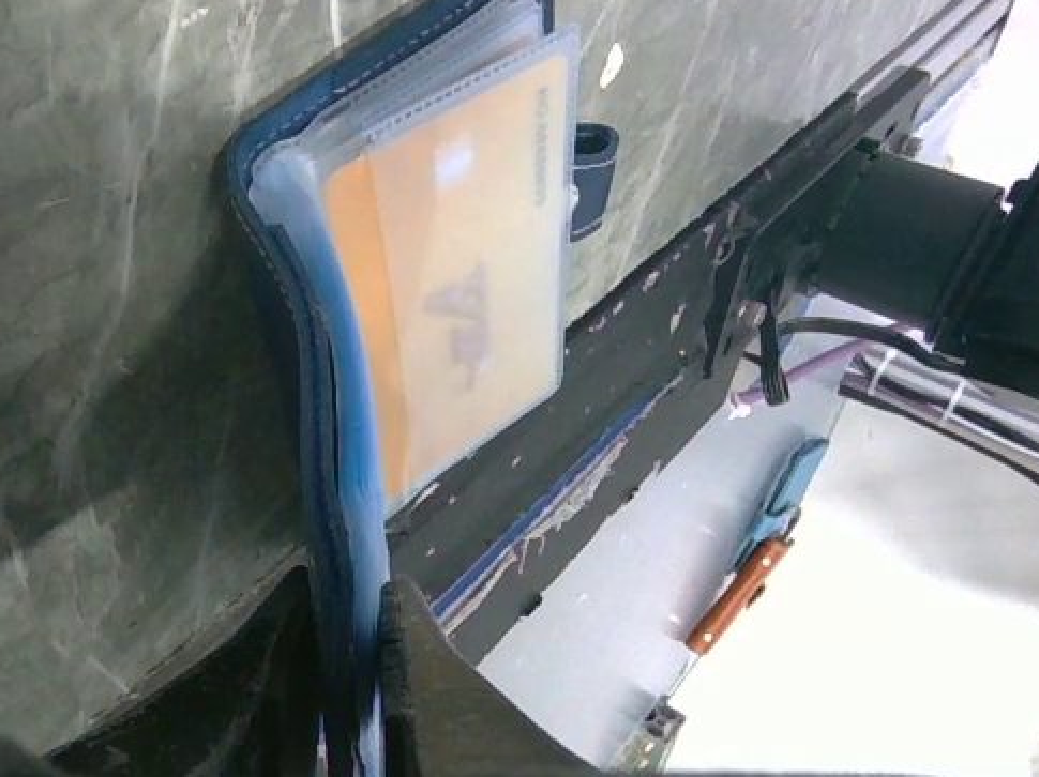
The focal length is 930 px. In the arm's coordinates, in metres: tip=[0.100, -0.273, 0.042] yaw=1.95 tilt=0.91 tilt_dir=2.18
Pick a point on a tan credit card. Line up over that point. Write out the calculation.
Tan credit card: pixel (448, 202)
Spot straight below the gripper: (190, 483)
Error right in the image ≈ 0.063 m
Error up in the image ≈ 0.035 m
Image right, in the arm's axes = (cos(yaw), sin(yaw)) = (cos(1.95), sin(1.95)) = (-0.370, 0.929)
Image up, in the arm's axes = (-sin(yaw), cos(yaw)) = (-0.929, -0.370)
Move = error right * image right + error up * image up = 0.063 * (-0.370, 0.929) + 0.035 * (-0.929, -0.370) = (-0.056, 0.046) m
Target = tip + move = (0.100, -0.273) + (-0.056, 0.046) = (0.044, -0.227) m
Distance to move = sqrt((-0.056)^2 + 0.046^2) = 0.072 m
Lined up to begin with (within 0.02 m)? 0.072 >= 0.02, so no
